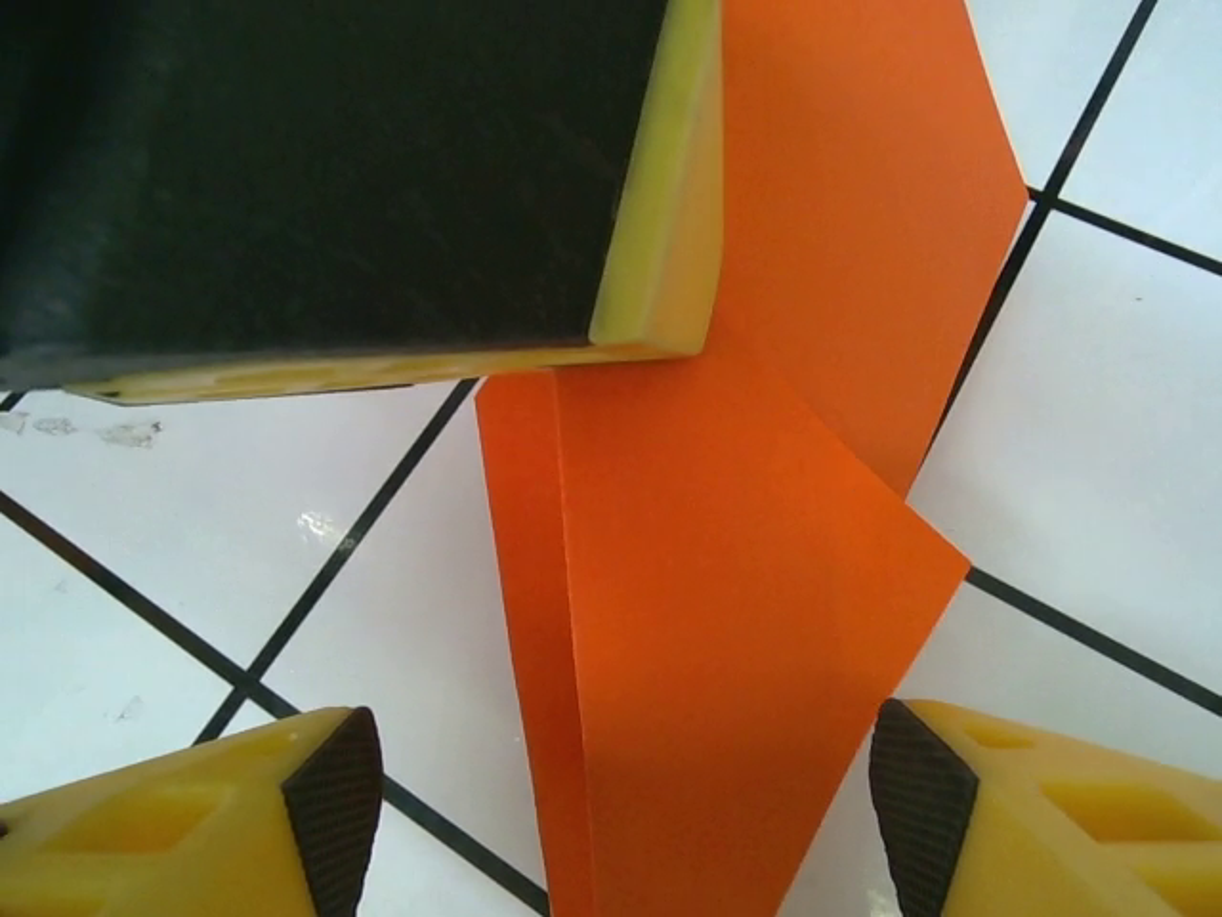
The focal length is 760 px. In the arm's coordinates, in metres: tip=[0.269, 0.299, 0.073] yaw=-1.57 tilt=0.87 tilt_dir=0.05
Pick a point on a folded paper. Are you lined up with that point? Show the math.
Folded paper: pixel (745, 631)
Where the gripper would land, going straight down: (629, 747)
Error right in the picture ≈ 0.016 m
Error up in the picture ≈ 0.014 m
Picture right, in the arm's axes = (cos(yaw), sin(yaw)) = (cos(-1.57), sin(-1.57)) = (0.001, -1.000)
Picture up, in the arm's axes = (-sin(yaw), cos(yaw)) = (1.000, 0.001)
Move = error right * picture right + error up * picture up = 0.016 * (0.001, -1.000) + 0.014 * (1.000, 0.001) = (0.014, -0.016) m
Goal = tip + move = (0.269, 0.299) + (0.014, -0.016) = (0.283, 0.283) m
Length of the move = sqrt(0.014^2 + (-0.016)^2) = 0.021 m
Lined up (within 0.02 m)? 0.021 >= 0.02, so no
